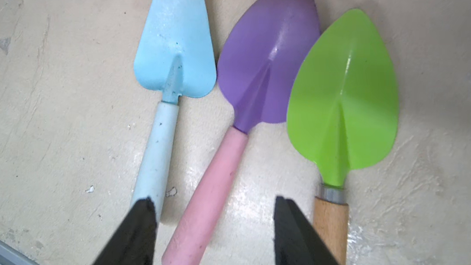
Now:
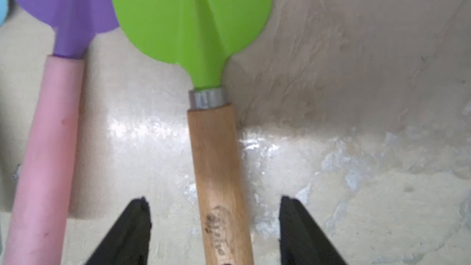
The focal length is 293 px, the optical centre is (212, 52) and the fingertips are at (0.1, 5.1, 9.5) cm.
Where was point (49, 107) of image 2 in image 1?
[225, 161]
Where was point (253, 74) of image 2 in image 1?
[365, 188]
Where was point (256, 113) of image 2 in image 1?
[360, 217]
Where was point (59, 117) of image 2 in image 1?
[229, 170]
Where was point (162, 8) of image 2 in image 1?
[315, 123]
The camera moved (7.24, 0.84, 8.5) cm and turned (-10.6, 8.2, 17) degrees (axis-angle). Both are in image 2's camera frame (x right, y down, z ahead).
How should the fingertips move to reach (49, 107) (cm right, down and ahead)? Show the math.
Same point in image 1: (225, 161)
Lens distortion: small
Without the rotation = (225, 161) rotated by (10.6, -8.2, -17) degrees = (206, 101)
Shift in x = 206 - 49 = 157 px
Pixels from centre = 206 - 212 = -6 px
Depth = (focal length · move right - pixels from centre · move ahead) / shift = (293 · 7.24 - (-6) · 8.5) / 157 = (2121.32 - (-51)) / 157 = 2172.32 / 157 = 13.8 cm
Right of the camera ≈ -7.7 cm
Down from the camera ≈ 2.4 cm
Offset = (right, down, depth) - fingertips = (-7.7, 2.4, 13.8) - (0.1, 5.1, 9.5) = (-7.8, -2.7, 4.3) cm
Between the fingers? no
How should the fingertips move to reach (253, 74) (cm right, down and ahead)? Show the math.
Same point in image 1: (365, 188)
Lens distortion: small
Without the rotation = (365, 188) rotated by (10.6, -8.2, -17) degrees = (331, 83)
Shift in x = 331 - 253 = 78 px
Pixels from centre = 331 - 212 = 119 px
Depth = (focal length · move right - pixels from centre · move ahead) / shift = (293 · 7.24 - 119 · 8.5) / 78 = (2121.32 - 1011.5) / 78 = 1109.82 / 78 = 14.2 cm
Right of the camera = (x - centre x) · depth / focal length = (253 - 212) · 14.2 / 293 = 2.0 cm
Down from the camera = (y - centre y) · depth / focal length = (74 - 52) · 14.2 / 293 = 1.1 cm
Offset = (right, down, depth) - fingertips = (2.0, 1.1, 14.2) - (0.1, 5.1, 9.5) = (1.9, -4.0, 4.7) cm
Between the fingers? no
